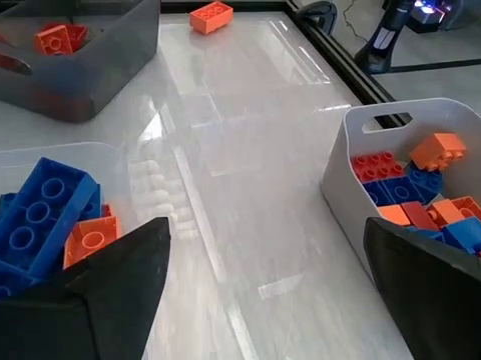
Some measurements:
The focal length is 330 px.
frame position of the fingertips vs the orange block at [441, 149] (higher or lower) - lower
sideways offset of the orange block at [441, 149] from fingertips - 17.7 centimetres to the right
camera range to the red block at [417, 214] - 27.2 centimetres
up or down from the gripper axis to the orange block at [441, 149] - down
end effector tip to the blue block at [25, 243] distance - 15.3 centimetres
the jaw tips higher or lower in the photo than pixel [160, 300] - higher
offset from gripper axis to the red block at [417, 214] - 14.3 centimetres to the right / 6.6 centimetres down
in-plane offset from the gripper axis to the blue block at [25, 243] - 13.1 centimetres to the left / 4.4 centimetres down
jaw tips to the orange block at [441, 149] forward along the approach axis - 18.9 centimetres
